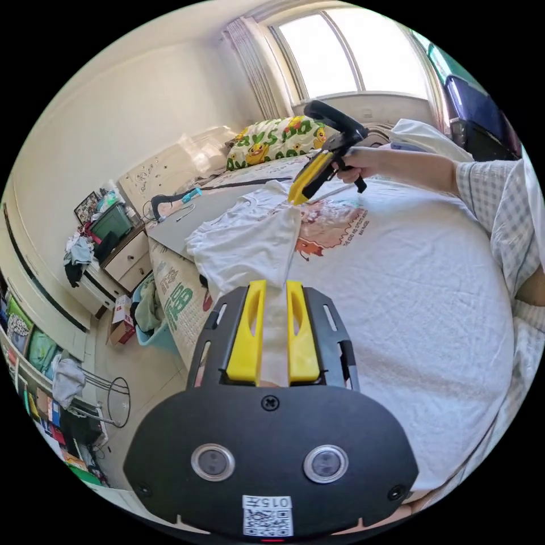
camera to the spot at pixel column 388, row 263 distance pls
Round it. Reply in plain English. The depth is 8 inches.
Distance between the spot at pixel column 237, row 175 and the spot at pixel column 388, row 263 please
Round it. Reply in plain English. ~56 inches
depth of the spot at pixel column 184, row 180
Round it. Reply in plain English. Roughly 65 inches from the viewpoint.
Along the viewing direction, how far away is the spot at pixel column 194, row 307? Round it. Reply in plain English. It's about 12 inches away.
is the spot at pixel column 141, row 334 more distant from the lens than the spot at pixel column 237, row 175 No
Is the spot at pixel column 246, row 151 nearer the camera than the spot at pixel column 246, row 184 is? No
